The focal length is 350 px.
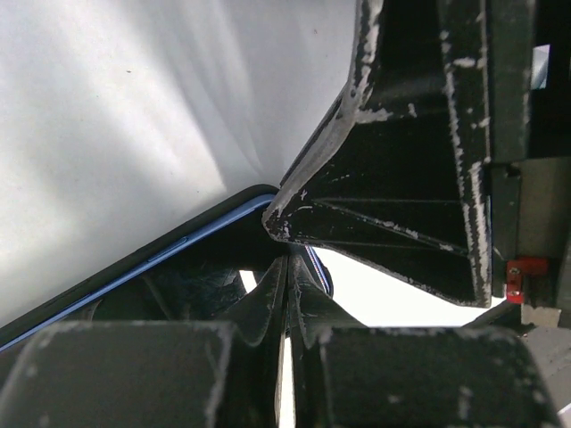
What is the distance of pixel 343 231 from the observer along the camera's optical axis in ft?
0.367

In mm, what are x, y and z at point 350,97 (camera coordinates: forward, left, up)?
(61, -11, 20)

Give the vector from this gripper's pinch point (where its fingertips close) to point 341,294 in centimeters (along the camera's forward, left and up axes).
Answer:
(3.3, -3.0, -2.6)

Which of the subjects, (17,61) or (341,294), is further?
(341,294)

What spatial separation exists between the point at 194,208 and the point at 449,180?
97 millimetres

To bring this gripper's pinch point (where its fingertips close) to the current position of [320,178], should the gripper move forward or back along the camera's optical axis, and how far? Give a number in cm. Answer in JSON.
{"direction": "back", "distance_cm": 5.3}

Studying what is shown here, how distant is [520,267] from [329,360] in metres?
0.057

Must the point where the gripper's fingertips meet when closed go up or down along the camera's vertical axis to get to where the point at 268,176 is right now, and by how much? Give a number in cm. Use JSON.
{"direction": "up", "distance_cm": 3.3}

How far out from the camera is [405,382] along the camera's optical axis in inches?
1.25

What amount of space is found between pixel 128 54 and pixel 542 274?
0.430 ft

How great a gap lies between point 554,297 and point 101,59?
0.140m

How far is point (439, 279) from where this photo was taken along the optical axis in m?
0.097

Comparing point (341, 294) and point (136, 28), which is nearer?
point (136, 28)

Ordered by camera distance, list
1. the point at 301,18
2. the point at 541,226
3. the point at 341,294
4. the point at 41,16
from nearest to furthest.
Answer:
the point at 541,226 → the point at 41,16 → the point at 301,18 → the point at 341,294

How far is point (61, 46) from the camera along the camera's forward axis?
110 millimetres

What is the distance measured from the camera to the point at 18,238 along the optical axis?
0.125 meters

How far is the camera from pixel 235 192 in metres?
0.145

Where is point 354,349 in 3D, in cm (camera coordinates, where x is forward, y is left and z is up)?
(3.4, -0.7, -1.3)

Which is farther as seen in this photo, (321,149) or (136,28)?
(136,28)

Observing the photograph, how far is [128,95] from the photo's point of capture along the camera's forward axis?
0.121m

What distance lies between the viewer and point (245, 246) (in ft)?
0.479

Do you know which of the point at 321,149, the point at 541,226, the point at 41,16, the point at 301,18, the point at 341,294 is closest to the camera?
the point at 541,226

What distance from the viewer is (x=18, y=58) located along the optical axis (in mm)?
108

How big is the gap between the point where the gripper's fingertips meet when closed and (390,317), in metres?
0.091

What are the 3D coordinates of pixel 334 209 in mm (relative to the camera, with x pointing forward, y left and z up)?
(105, -14, 1)

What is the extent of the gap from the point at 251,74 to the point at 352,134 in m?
0.074
